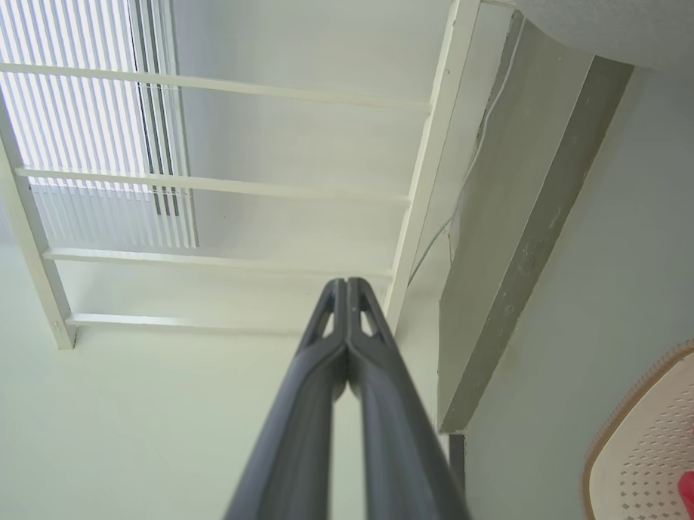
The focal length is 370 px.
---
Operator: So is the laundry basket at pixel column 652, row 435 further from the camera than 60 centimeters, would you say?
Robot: No.
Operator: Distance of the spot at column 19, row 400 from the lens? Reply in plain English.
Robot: Approximately 87.6 centimeters.
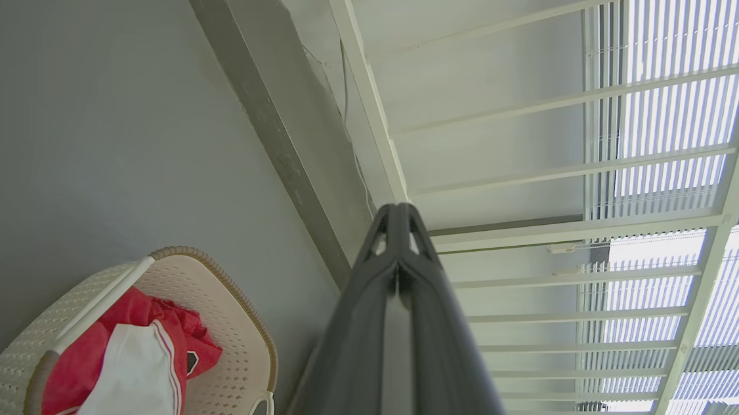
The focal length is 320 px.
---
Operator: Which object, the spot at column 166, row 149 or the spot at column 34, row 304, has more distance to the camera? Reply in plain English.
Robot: The spot at column 166, row 149 lies farther out.
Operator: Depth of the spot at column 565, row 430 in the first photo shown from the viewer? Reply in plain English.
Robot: Close to 64.6 centimeters.
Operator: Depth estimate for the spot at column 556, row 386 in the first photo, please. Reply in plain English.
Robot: That's 67.6 centimeters.
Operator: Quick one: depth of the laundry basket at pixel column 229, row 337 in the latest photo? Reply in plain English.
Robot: Its depth is about 50.0 centimeters.
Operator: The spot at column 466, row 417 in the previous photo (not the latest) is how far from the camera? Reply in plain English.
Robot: Close to 97.9 centimeters.
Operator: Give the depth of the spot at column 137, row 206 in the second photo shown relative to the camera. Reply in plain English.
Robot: 46.7 centimeters, roughly.
